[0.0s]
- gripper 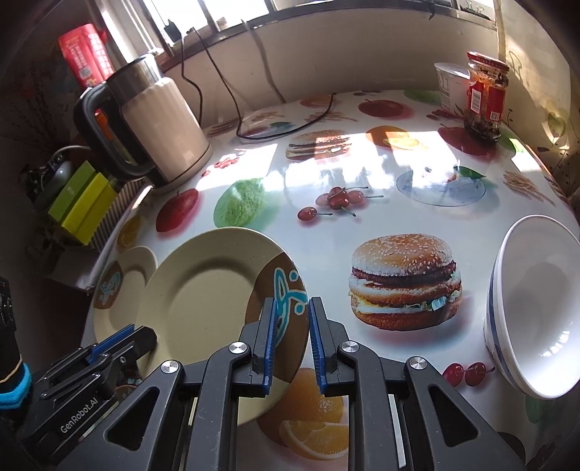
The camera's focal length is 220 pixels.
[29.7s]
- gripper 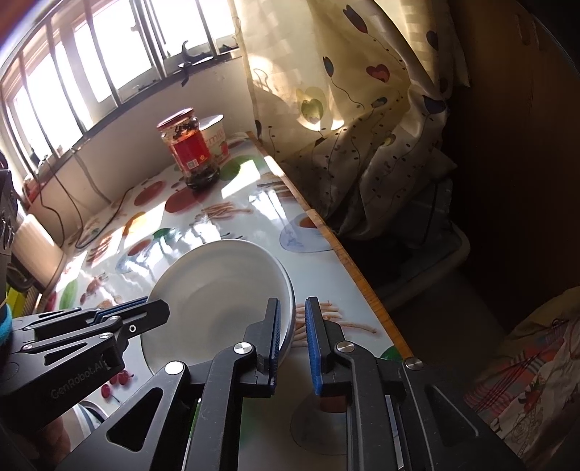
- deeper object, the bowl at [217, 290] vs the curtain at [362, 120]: curtain
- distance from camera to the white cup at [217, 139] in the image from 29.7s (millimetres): 371
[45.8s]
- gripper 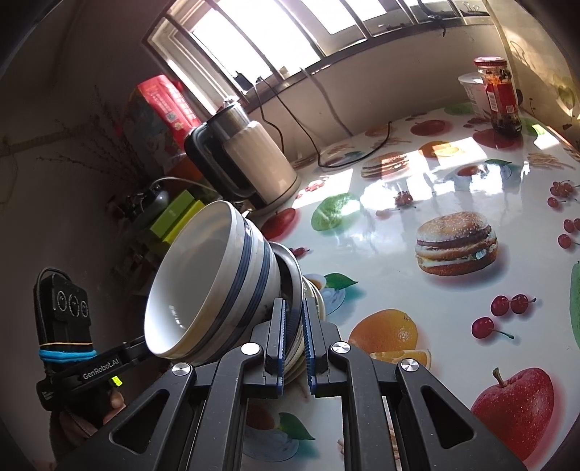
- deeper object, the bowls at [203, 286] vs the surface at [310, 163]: surface at [310, 163]
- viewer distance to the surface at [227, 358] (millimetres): 71
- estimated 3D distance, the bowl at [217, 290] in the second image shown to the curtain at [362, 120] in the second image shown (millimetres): 389
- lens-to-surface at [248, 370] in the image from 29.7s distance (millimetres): 72
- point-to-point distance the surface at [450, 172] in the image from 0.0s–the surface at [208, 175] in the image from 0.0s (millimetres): 336
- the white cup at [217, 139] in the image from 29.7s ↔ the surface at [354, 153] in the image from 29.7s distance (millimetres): 263
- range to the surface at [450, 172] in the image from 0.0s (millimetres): 196
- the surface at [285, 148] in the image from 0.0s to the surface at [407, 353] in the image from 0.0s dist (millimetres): 291
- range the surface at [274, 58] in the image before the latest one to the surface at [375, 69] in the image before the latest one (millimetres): 210
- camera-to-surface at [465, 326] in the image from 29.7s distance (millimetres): 557
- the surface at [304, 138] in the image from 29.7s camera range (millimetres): 416
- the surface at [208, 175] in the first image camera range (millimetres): 321
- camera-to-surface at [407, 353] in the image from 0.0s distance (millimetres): 125
